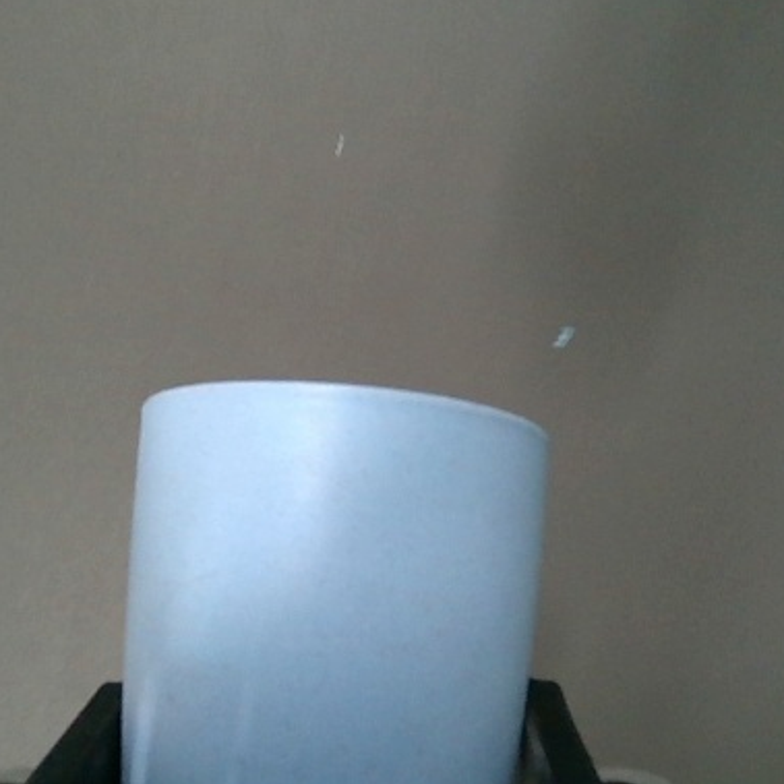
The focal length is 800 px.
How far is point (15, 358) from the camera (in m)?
0.440
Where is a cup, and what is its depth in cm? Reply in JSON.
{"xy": [329, 613], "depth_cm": 11.2}
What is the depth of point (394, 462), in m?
0.113
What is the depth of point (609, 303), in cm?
44.2
